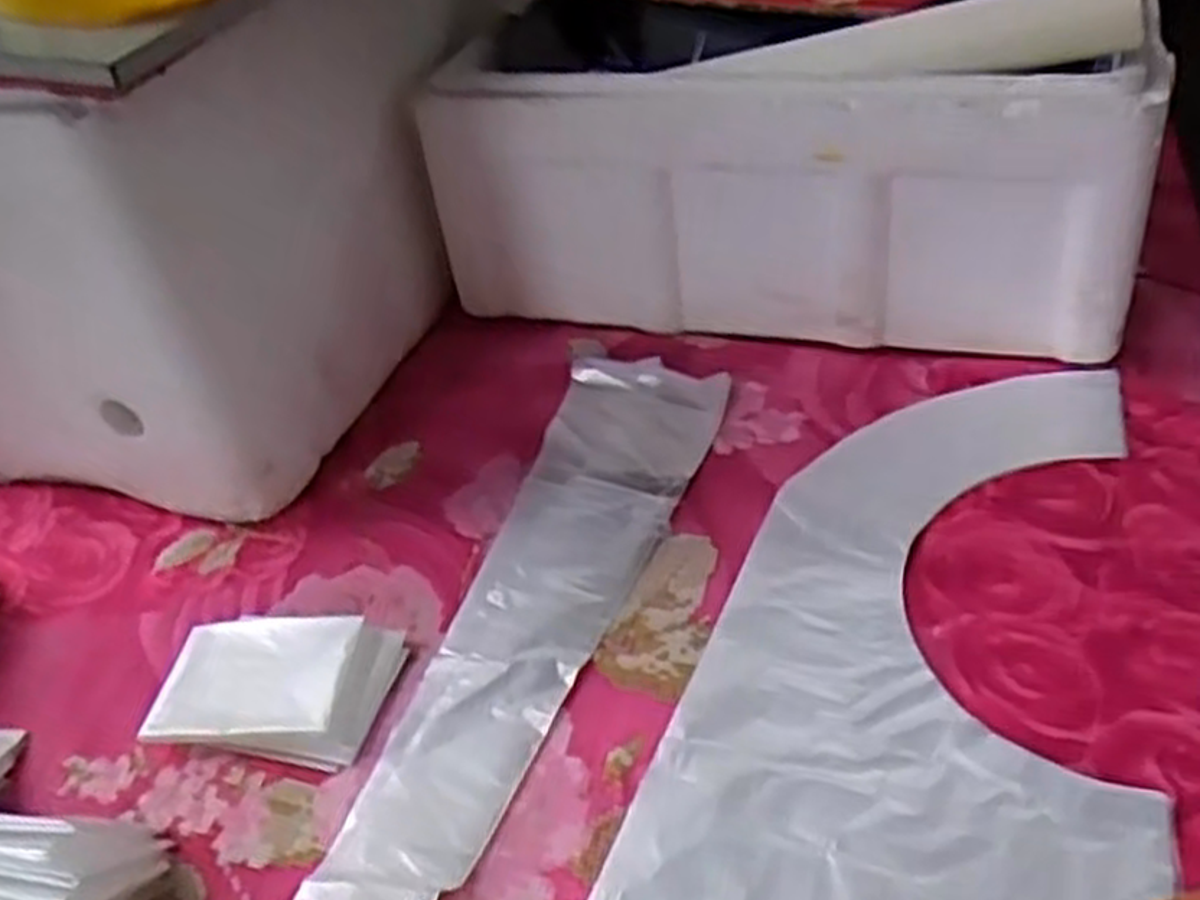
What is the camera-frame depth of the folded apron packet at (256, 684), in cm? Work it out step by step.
Opposite edges: (137, 738), (404, 636)
True span across the line of sight ≈ 12.7 cm
Span in the image = √((404 - 137)² + (738 - 636)²) = 286 px
Focal length ≈ 1100 px
Depth = focal length × true span / span in the image = 1100 × 12.7 / 286 = 48.8 cm
